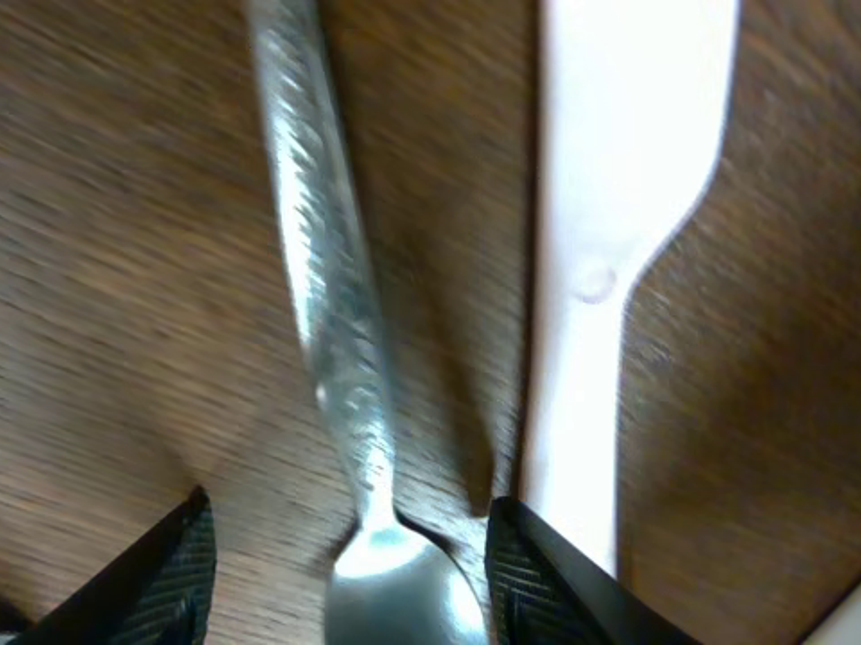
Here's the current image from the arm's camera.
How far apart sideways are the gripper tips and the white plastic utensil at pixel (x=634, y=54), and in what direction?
right 34 millimetres
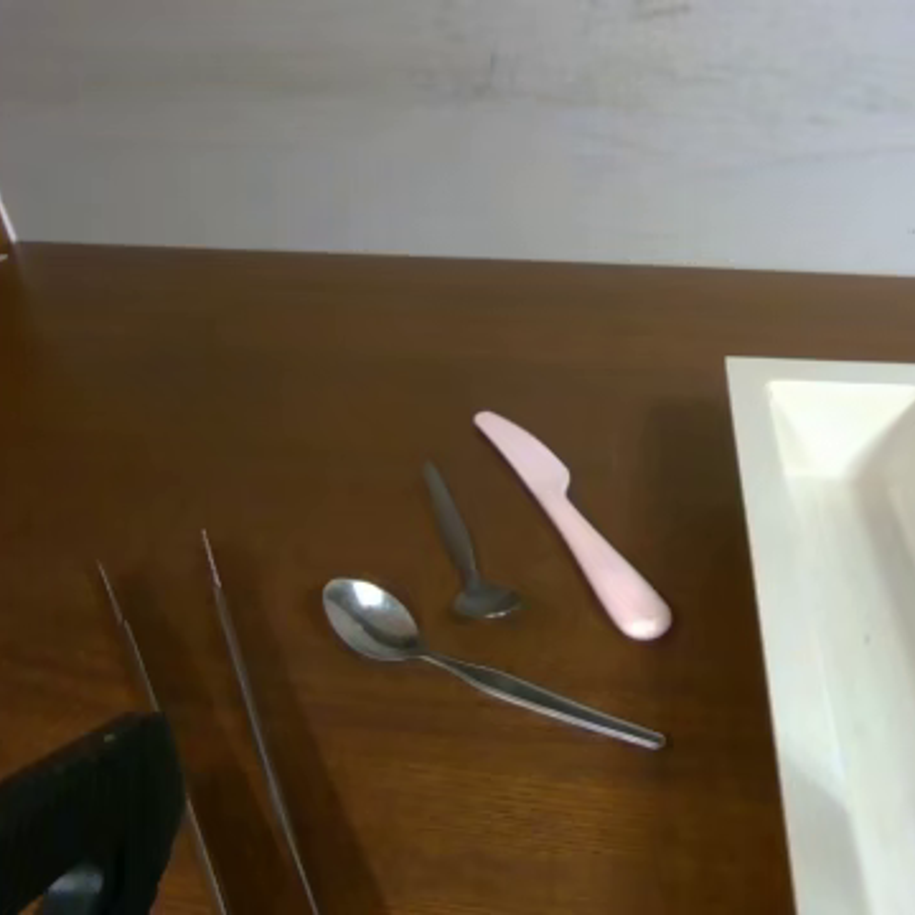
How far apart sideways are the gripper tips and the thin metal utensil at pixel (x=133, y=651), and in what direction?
left 171 millimetres
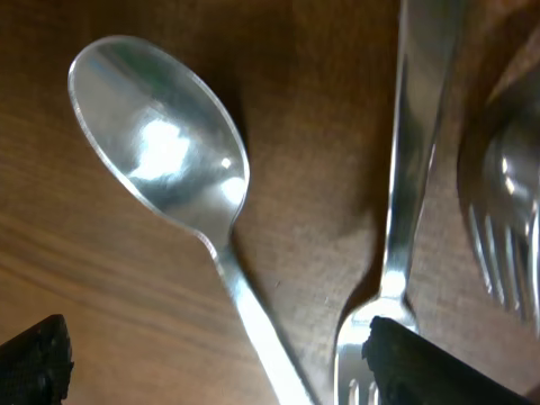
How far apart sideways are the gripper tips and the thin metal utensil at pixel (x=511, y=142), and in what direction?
right 79 millimetres
